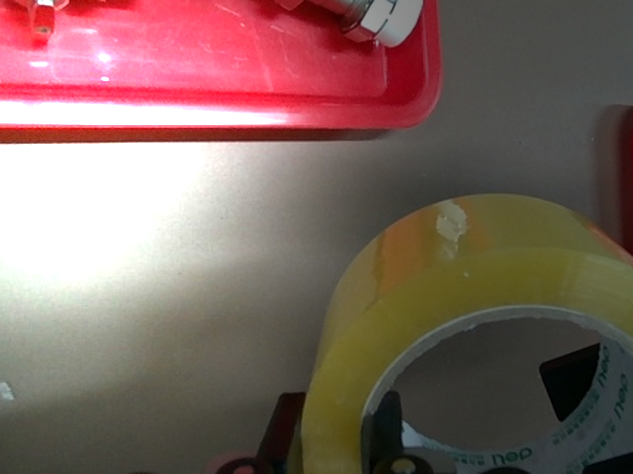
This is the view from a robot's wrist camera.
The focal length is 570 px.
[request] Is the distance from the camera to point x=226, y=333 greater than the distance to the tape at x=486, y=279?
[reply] Yep
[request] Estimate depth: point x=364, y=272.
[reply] It's 15.5 centimeters away.
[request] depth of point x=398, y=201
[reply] The depth is 38.1 centimeters.
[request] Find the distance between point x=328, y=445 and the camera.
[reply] Point x=328, y=445 sits about 14.3 centimeters away.
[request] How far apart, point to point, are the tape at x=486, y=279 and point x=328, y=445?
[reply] Roughly 5.7 centimeters in a straight line.
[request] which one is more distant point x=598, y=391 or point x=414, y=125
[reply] That would be point x=414, y=125.
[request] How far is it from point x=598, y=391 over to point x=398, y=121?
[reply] Around 21.0 centimeters, point to point.
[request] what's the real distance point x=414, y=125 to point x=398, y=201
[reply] About 5.4 centimeters.
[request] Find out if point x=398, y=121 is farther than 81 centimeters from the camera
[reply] Nope
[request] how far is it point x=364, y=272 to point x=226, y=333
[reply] They're about 19.1 centimeters apart.
